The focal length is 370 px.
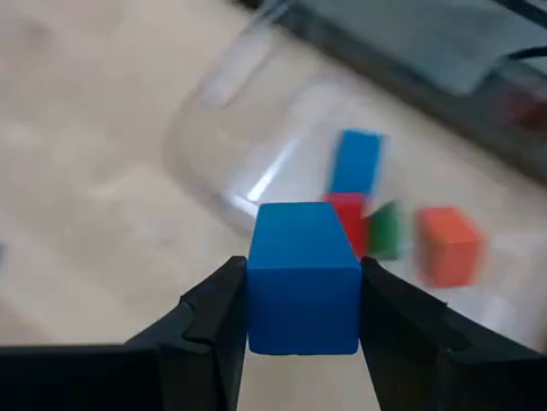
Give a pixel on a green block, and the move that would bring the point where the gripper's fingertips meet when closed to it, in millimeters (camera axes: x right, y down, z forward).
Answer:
(386, 227), offset (64, -5, 132)

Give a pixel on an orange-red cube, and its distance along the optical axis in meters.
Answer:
[446,246], 0.248 meters

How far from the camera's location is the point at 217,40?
1.035 feet

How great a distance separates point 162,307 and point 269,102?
0.590 feet

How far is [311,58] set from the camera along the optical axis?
31.4cm

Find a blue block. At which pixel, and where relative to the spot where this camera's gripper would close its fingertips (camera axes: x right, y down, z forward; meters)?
(358, 160), offset (0.052, -0.052, 0.159)

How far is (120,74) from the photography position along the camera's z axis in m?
0.305

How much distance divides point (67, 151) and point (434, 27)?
0.323m

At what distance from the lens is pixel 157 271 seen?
10.57 inches

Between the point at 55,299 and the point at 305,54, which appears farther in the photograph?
the point at 305,54

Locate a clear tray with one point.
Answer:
(246, 148)

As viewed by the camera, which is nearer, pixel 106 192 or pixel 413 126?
pixel 106 192

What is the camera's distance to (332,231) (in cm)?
11.6

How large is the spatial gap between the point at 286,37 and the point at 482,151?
0.189 meters

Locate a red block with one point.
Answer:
(348, 220)

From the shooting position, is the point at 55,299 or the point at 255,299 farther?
the point at 55,299

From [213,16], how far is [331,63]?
111 mm

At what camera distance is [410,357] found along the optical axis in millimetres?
70

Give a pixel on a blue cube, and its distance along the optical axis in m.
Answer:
[303,275], 0.094 m

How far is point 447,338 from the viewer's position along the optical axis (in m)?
0.062

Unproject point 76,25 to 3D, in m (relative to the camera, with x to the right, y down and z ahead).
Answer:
(-0.170, -0.155, 0.315)

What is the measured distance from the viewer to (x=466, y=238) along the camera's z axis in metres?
0.250

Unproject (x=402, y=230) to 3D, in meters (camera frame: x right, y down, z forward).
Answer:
(0.098, 0.019, 0.281)
